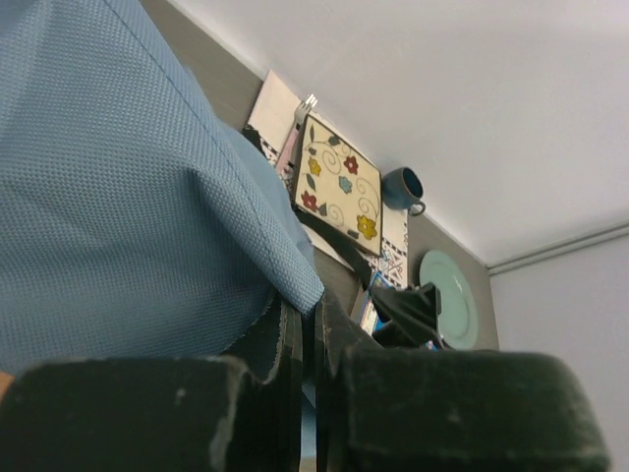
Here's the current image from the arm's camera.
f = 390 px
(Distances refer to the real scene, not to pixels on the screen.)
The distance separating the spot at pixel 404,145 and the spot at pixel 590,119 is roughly 33 cm.
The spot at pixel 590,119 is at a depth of 70 cm.
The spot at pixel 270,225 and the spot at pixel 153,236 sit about 4 cm from each other.
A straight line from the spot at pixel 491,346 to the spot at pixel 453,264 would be 23 cm long.
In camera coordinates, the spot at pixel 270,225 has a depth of 11 cm.
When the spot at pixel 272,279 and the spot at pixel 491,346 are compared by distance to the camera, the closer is the spot at pixel 272,279.
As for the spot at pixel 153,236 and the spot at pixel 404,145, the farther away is the spot at pixel 404,145.
